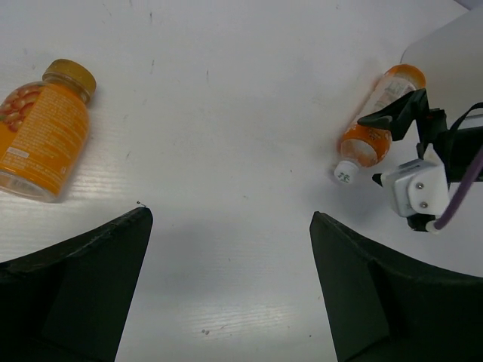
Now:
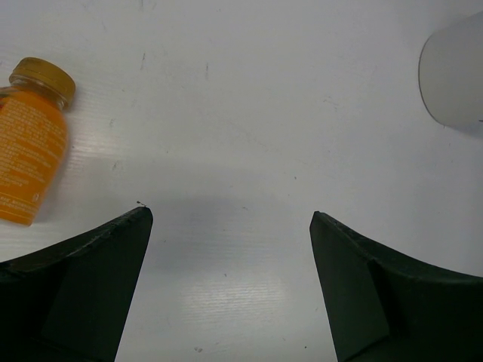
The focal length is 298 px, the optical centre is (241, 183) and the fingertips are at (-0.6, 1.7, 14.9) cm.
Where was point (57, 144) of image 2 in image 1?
[81, 127]
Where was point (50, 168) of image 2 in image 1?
[75, 147]
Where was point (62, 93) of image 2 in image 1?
[86, 88]
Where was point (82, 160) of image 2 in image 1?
[100, 149]
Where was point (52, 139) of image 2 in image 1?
[78, 123]
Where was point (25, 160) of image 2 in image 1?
[56, 136]
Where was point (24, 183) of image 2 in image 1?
[55, 156]
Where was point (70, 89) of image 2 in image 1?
[92, 85]
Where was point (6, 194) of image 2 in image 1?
[40, 163]
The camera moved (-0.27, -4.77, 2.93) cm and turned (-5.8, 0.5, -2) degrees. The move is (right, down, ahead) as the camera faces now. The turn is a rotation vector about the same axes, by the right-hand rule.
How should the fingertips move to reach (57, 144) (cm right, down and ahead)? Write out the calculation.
Same point in image 1: (81, 127)
Lens distortion: small
Corrected for the turn = (81, 127) rotated by (5.8, -0.5, 2) degrees = (76, 89)
Shift in y = 89 - 144 = -55 px
Pixels from centre = 89 - 183 = -94 px
Depth = (focal length · move down - pixels from centre · move ahead) / shift = (298 · (-4.77) - (-94) · 2.93) / (-55) = (-1421.46 - (-275.42)) / (-55) = -1146.04 / (-55) = 20.8 cm
Right of the camera ≈ -13.1 cm
Down from the camera ≈ -2.8 cm
Offset = (right, down, depth) - fingertips = (-13.1, -2.8, 20.8) - (-0.6, 1.7, 14.9) = (-12.5, -4.5, 5.9) cm
If I closed now, would that point be between the fingertips? no
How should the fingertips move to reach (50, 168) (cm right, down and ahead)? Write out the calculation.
Same point in image 1: (75, 147)
Lens distortion: small
Corrected for the turn = (75, 147) rotated by (5.8, -0.5, 2) degrees = (70, 110)
Shift in y = 110 - 168 = -58 px
Pixels from centre = 110 - 183 = -73 px
Depth = (focal length · move down - pixels from centre · move ahead) / shift = (298 · (-4.77) - (-73) · 2.93) / (-58) = (-1421.46 - (-213.89)) / (-58) = -1207.57 / (-58) = 20.8 cm
Right of the camera ≈ -13.5 cm
Down from the camera ≈ -1.1 cm
Offset = (right, down, depth) - fingertips = (-13.5, -1.1, 20.8) - (-0.6, 1.7, 14.9) = (-12.9, -2.8, 5.9) cm
If I closed now, would that point be between the fingertips? no
